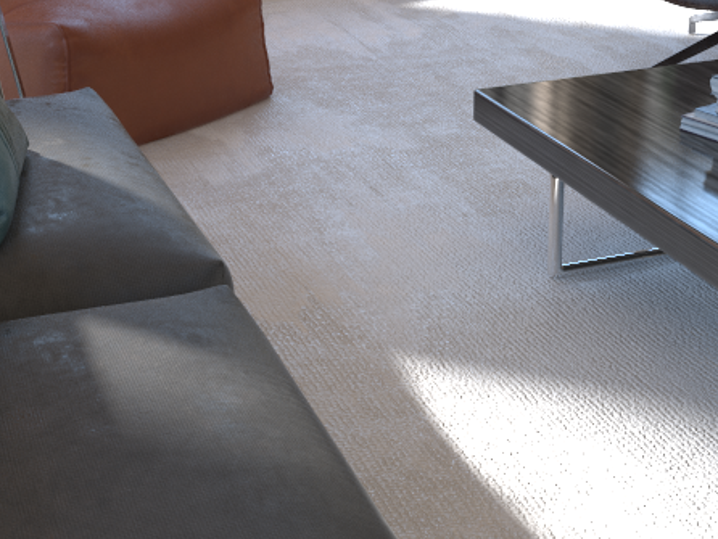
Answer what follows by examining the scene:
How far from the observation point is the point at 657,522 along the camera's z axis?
207cm

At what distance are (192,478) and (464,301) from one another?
1311 millimetres

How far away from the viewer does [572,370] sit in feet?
8.14

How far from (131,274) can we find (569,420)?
757 mm

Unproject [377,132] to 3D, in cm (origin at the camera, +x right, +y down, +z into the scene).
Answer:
(5, -36, 370)

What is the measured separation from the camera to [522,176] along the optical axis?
3.37 metres

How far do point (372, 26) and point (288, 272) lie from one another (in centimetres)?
200

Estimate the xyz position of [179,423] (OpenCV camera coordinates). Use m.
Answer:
(-0.20, 0.17, 1.60)

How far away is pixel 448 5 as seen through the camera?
4956 mm

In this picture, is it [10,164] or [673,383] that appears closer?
[10,164]

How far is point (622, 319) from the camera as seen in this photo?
2.66m

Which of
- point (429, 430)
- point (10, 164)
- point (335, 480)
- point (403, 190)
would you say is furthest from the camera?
point (403, 190)

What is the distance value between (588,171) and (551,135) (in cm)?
17

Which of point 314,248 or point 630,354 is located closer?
point 630,354

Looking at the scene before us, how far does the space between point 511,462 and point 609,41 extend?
2.59m

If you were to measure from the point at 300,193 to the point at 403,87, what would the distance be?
893mm

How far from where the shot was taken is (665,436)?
2.28 meters

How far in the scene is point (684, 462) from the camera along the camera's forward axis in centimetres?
221

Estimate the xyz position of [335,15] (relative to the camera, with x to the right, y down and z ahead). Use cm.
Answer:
(-8, -88, 488)

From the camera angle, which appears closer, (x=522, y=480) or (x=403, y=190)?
(x=522, y=480)

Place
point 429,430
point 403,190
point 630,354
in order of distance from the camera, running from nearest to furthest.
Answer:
1. point 429,430
2. point 630,354
3. point 403,190

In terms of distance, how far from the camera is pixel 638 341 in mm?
2577

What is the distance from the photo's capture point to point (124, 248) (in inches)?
82.5
